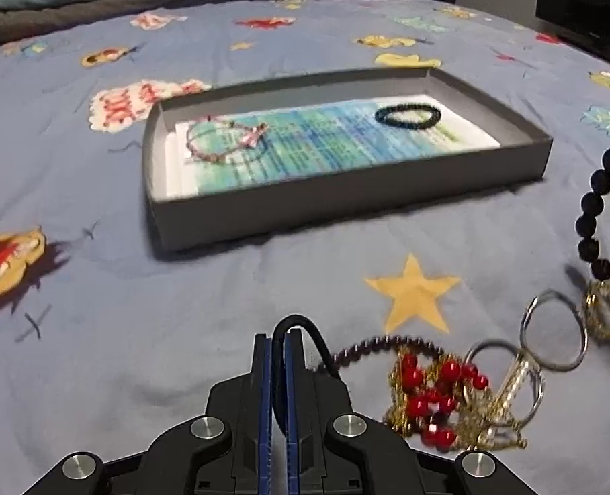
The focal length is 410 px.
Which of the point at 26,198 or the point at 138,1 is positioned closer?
the point at 26,198

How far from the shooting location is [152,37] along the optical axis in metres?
0.702

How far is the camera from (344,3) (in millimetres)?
1004

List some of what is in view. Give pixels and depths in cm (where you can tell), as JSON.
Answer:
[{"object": "grey tray", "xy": [347, 211], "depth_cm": 24.8}, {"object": "thin black cord", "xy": [316, 337]}, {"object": "pink bracelet", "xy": [223, 137]}, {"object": "bed", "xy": [78, 312], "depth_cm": 18.0}, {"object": "small black bracelet", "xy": [408, 117]}, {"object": "gold bracelet", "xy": [606, 315]}]

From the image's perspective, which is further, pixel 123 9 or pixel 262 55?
pixel 123 9

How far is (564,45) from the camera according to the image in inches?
30.59

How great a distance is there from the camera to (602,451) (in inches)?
5.64

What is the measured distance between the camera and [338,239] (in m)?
0.235

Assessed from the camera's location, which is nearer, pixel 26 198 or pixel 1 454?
pixel 1 454

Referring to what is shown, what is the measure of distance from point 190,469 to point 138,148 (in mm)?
321

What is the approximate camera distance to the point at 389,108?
38.3 centimetres

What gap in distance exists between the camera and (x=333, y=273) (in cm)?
21.6

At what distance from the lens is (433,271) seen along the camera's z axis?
0.220 meters

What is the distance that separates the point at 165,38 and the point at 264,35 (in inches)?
7.63

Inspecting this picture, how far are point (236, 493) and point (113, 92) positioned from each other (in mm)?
507

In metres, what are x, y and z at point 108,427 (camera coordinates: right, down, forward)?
(-0.077, 0.072, 0.140)

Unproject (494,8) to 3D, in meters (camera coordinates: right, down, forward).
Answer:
(1.050, -1.290, 1.808)

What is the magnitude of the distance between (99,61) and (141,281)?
571 millimetres
